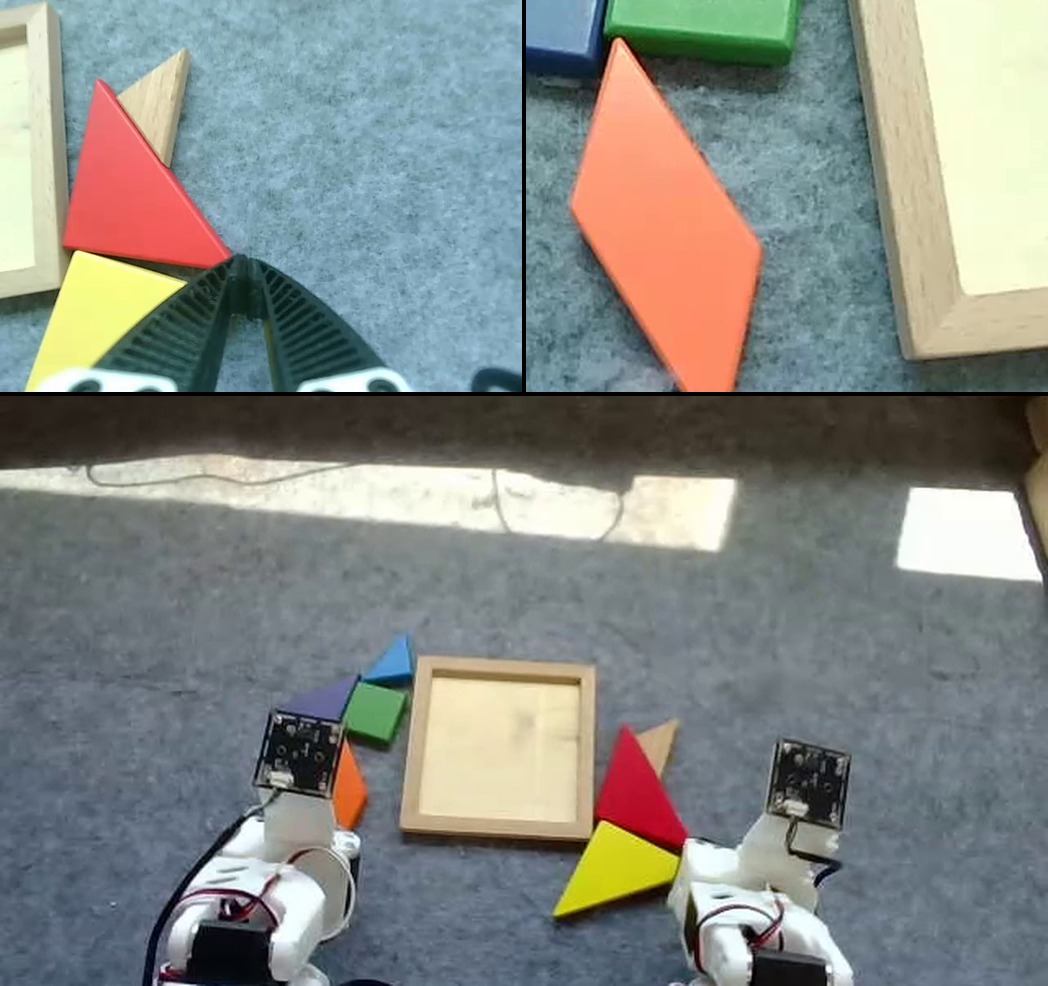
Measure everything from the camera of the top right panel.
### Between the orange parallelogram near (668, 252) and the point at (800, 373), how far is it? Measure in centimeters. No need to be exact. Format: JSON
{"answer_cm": 3}

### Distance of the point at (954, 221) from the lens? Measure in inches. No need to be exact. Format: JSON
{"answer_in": 6}

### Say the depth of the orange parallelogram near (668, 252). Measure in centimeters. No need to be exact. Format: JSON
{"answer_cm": 13}

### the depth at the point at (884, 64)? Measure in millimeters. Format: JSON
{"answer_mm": 151}

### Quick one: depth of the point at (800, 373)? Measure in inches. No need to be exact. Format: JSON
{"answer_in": 5}

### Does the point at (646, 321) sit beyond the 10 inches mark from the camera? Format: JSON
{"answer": false}

